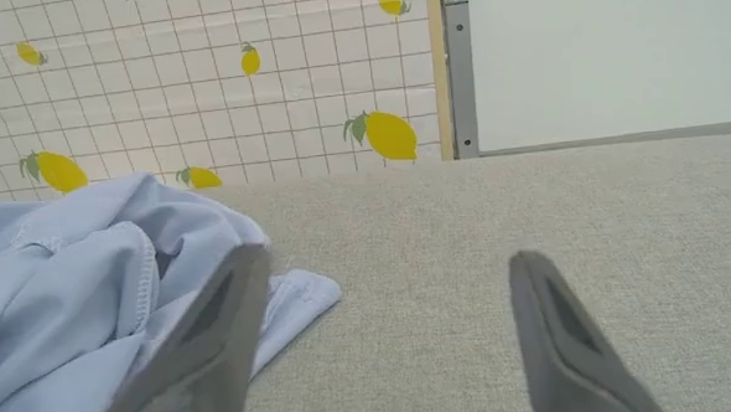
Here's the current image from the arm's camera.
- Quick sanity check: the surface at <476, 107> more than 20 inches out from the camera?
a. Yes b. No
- a
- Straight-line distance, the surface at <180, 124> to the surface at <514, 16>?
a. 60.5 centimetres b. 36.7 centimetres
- a
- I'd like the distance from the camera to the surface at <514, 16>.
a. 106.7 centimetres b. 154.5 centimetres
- a
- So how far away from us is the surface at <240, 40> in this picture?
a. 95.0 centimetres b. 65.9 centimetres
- a
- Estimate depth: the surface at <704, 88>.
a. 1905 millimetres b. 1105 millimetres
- b
